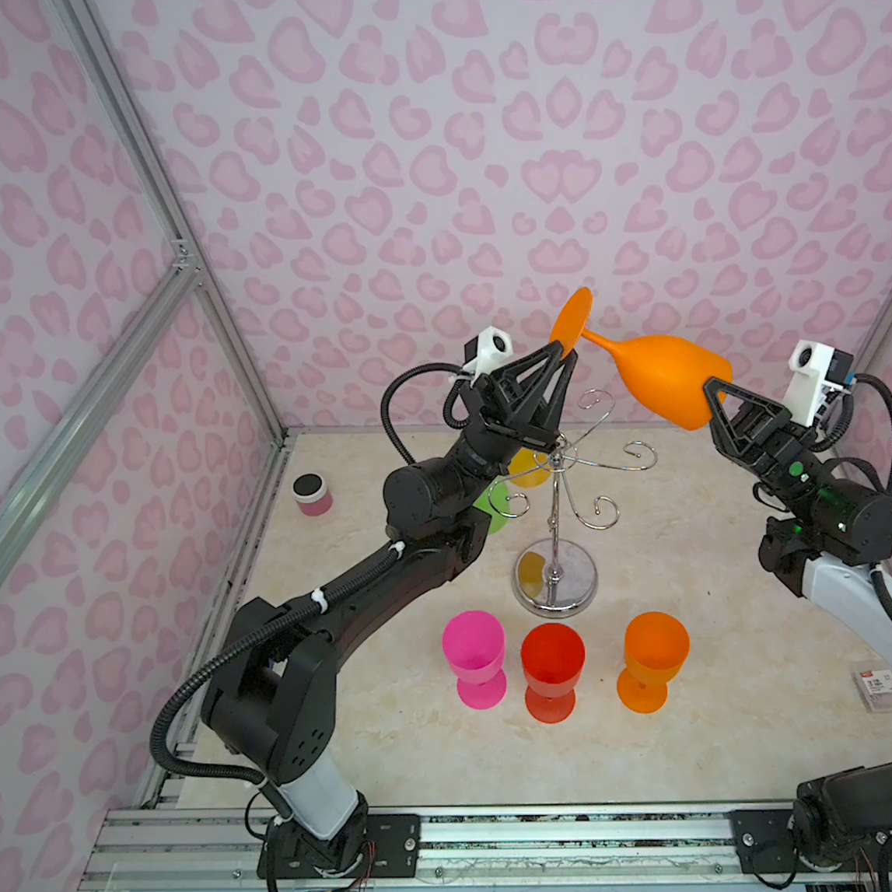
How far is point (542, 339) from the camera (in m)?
1.10
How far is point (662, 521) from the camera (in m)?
1.08
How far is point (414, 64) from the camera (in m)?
0.78
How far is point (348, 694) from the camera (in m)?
0.88
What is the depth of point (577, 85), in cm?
79.9
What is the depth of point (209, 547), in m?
1.04
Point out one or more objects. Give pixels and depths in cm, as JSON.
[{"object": "pink plastic wine glass", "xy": [474, 644], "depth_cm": 79.3}, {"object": "red plastic wine glass", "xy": [552, 659], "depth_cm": 78.5}, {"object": "aluminium base rail", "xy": [691, 857], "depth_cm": 74.1}, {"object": "small clear red packet", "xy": [880, 689], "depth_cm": 85.0}]
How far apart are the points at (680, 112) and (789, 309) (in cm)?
40.9
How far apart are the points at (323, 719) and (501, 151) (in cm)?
79.0
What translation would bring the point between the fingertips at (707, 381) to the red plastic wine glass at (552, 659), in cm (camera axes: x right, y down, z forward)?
-13.9, 33.8, 22.2
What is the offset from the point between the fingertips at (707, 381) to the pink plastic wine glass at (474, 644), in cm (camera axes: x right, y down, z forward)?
-24.5, 32.0, 23.0
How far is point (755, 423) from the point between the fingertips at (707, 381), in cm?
6.4
